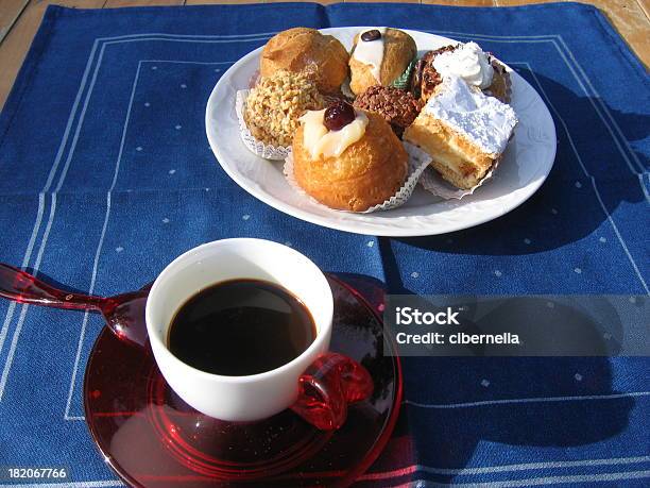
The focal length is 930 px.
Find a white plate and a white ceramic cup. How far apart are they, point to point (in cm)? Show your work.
White plate: pixel (422, 205), depth ≈ 48.6 cm
White ceramic cup: pixel (220, 270), depth ≈ 36.7 cm
Offset in the image plane ≈ 9.7 cm
Depth offset = 48.6 − 36.7 = 11.9 cm
Straight-line distance = √(offset in the image plane² + depth offset²) = √(9.7² + 11.9²) = 15.4 cm
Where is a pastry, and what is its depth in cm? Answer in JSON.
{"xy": [462, 132], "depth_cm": 48.5}
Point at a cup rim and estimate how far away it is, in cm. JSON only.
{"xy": [244, 377], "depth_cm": 32.6}
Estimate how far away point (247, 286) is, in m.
0.370
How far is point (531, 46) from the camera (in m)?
0.633
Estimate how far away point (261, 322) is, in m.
0.360
